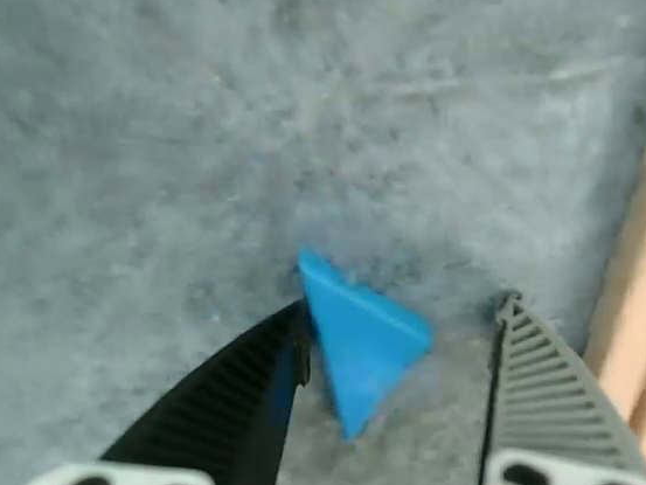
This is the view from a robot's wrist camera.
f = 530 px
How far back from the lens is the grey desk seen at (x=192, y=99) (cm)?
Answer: 10.2 centimeters
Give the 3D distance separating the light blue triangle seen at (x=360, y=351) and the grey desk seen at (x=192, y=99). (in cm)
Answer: 6.4 centimeters
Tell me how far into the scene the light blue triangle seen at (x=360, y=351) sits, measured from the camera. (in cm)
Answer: 11.7 centimeters
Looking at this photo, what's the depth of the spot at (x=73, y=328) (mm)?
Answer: 125 millimeters
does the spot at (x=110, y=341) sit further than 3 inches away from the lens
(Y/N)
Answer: Y
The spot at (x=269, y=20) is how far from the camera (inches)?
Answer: 3.8 inches
